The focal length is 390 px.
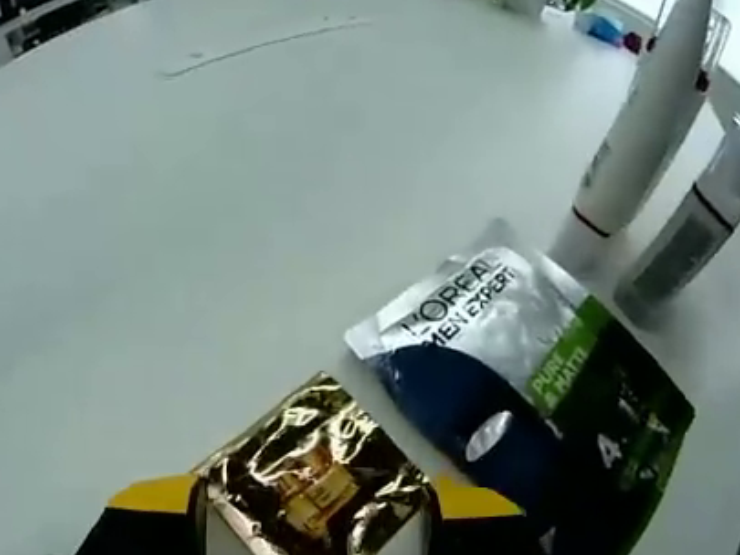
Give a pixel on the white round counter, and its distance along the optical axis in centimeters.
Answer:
[178, 221], 18.3 centimeters

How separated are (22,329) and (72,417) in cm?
6.3

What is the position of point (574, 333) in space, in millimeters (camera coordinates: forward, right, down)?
(162, 97, 24)

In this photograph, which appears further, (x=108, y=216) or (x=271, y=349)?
(x=108, y=216)

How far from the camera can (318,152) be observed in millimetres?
229

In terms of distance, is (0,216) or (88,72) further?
(88,72)

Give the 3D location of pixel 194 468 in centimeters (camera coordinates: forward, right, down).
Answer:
(11.3, -6.0, 6.7)

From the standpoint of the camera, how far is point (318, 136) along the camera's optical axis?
0.790 ft

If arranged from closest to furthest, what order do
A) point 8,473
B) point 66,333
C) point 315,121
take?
point 8,473 < point 66,333 < point 315,121

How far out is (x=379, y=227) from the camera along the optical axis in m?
0.194

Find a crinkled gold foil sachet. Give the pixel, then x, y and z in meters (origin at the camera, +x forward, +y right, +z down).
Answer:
(311, 490), at (0.114, -0.018, 0.071)

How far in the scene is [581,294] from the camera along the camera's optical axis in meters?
0.178

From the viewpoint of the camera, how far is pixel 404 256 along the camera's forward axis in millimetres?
184

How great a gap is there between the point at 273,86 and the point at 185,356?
24.2 cm

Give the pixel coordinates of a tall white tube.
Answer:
(649, 103)

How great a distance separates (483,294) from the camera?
168 millimetres

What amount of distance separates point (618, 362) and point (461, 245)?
100mm

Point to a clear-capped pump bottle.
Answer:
[693,221]

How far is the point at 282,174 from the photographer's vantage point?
213 mm

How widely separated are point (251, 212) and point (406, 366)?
4.40 inches

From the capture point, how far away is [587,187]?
0.534 feet
